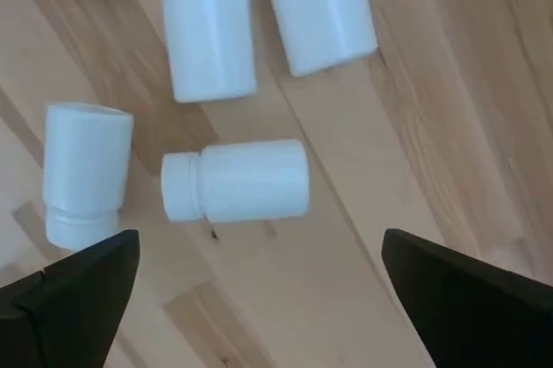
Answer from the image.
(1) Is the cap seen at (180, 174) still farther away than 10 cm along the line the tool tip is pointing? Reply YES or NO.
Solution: NO
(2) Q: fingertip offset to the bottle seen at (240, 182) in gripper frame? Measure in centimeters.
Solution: 0.6 cm left; 0.1 cm up; 5.3 cm forward
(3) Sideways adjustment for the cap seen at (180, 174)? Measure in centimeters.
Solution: 3.5 cm left
